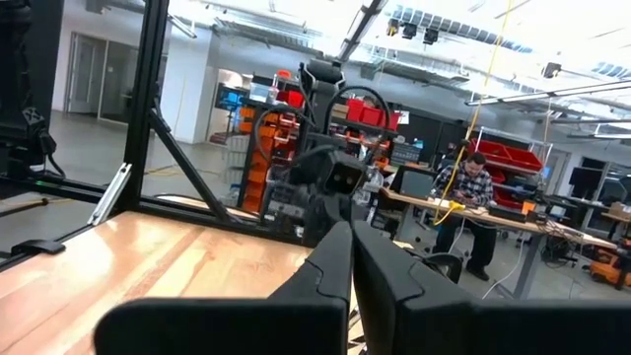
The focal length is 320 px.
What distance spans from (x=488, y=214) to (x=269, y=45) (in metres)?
3.98

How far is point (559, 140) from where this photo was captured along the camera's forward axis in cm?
482.4

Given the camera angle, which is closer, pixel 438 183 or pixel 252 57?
pixel 438 183

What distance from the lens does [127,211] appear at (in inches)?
27.81

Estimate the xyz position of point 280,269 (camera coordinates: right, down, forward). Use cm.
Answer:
(-6.9, 17.3, 60.6)

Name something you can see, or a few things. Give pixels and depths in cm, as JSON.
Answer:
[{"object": "seated person", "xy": [475, 192], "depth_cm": 286.4}, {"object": "wooden table", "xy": [148, 266], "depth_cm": 51.1}]

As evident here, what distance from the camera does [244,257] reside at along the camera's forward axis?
623 mm

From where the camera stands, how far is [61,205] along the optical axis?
2.65 m

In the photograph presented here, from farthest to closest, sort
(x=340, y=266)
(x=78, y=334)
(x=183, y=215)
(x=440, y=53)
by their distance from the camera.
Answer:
(x=440, y=53)
(x=183, y=215)
(x=78, y=334)
(x=340, y=266)

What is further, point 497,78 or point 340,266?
point 497,78

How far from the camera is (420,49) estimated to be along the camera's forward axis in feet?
14.55

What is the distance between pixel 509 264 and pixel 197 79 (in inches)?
192.84

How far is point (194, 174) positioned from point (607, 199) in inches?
237.79

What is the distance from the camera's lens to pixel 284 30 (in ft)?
15.22

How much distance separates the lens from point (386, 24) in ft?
13.99

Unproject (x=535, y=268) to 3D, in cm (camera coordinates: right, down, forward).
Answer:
(184.3, 76.0, 266.7)

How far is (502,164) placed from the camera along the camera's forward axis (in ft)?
12.74

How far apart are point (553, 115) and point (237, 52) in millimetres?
4921
